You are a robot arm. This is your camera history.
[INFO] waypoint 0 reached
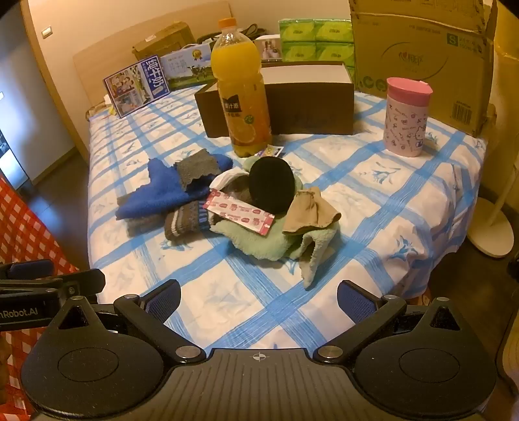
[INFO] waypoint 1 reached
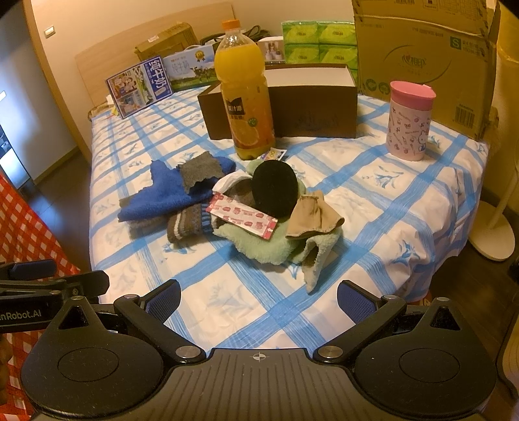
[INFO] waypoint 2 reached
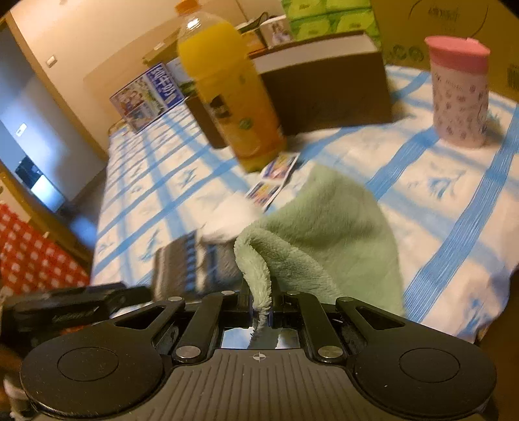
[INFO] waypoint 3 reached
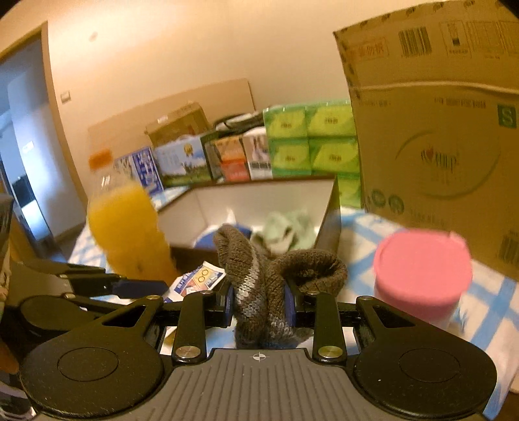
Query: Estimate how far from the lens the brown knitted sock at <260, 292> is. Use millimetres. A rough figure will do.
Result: 117
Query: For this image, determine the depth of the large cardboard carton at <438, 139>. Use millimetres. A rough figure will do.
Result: 274
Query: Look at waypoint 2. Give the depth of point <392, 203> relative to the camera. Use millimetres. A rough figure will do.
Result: 226
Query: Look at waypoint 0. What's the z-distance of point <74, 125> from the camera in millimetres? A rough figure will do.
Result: 1350
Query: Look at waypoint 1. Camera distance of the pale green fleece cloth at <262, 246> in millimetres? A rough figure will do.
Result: 296
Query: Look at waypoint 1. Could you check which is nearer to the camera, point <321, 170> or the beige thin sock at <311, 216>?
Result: beige thin sock at <311, 216>
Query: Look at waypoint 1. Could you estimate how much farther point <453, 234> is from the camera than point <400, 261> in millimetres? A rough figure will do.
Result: 86
